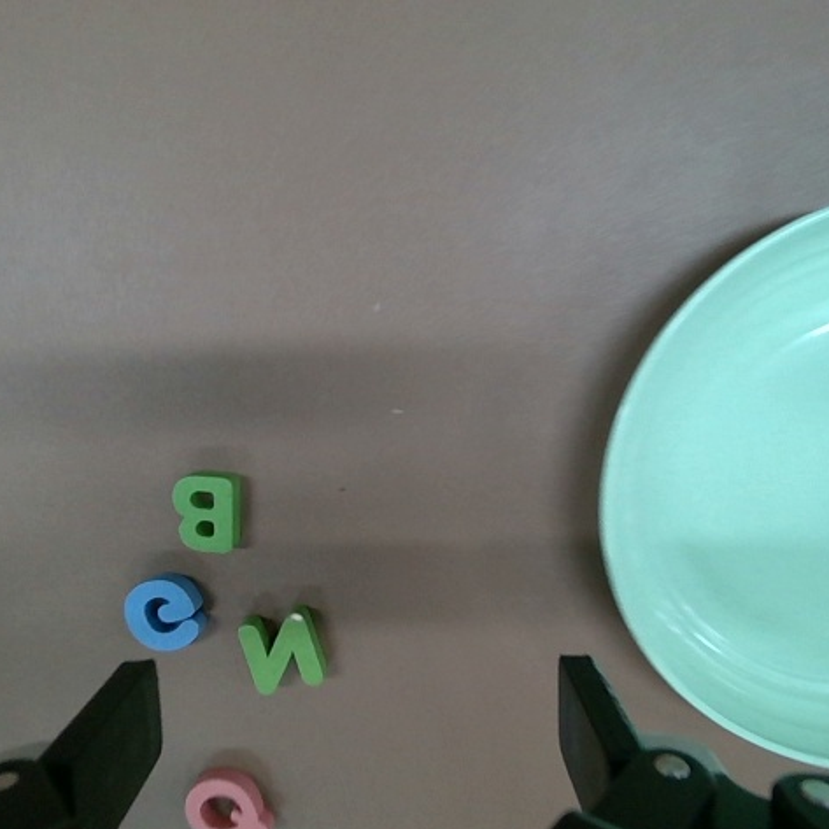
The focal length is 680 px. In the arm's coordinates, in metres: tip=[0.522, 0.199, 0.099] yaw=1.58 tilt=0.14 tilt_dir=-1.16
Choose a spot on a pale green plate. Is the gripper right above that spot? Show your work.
Pale green plate: at (782, 472)
Going straight down, the gripper lands at: (406, 531)
Error right in the picture ≈ 0.137 m
Error up in the picture ≈ 0.027 m
Picture right, in the arm's axes = (cos(yaw), sin(yaw)) = (cos(1.58), sin(1.58)) = (-0.009, 1.000)
Picture up, in the arm's axes = (-sin(yaw), cos(yaw)) = (-1.000, -0.009)
Move = error right × picture right + error up × picture up = 0.137 × (-0.009, 1.000) + 0.027 × (-1.000, -0.009) = (-0.028, 0.137) m
Target = tip + move = (0.522, 0.199) + (-0.028, 0.137) = (0.494, 0.336) m
Length of the move = √((-0.028)² + 0.137²) = 0.140 m
Lined up (within 0.02 m)? 0.140 ≥ 0.02, so no
